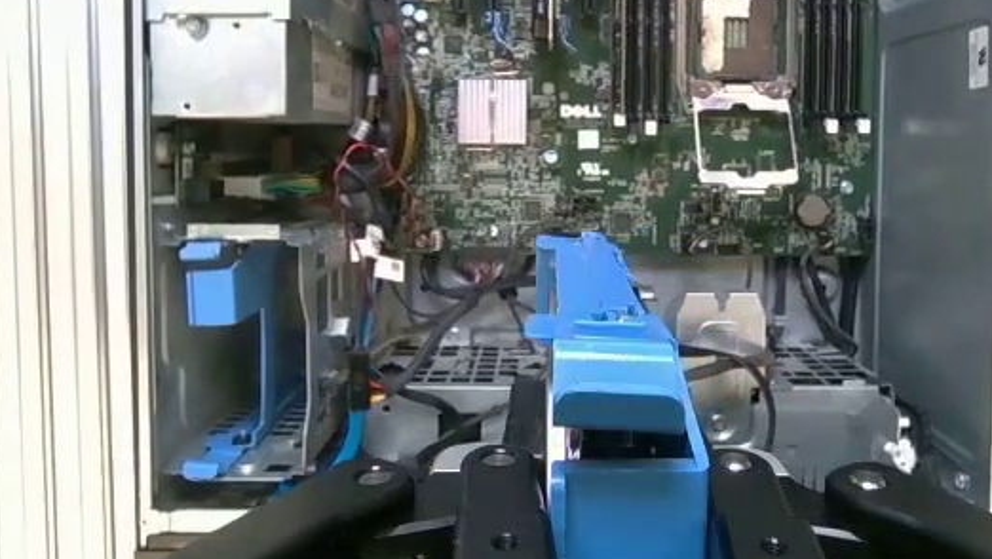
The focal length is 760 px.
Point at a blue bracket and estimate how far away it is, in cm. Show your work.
Location: (631, 514)
Edge pixels: (564, 428), (692, 411)
Size in the image = sqrt((692 - 564)^2 + (428 - 411)^2) = 129 px
True size ≈ 1.9 cm
Depth = focal length * true size / size in the image = 760 * 1.9 / 129 = 11.2 cm
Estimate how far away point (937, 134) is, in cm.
41.8
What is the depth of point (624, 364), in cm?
11.6
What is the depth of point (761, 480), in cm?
10.6
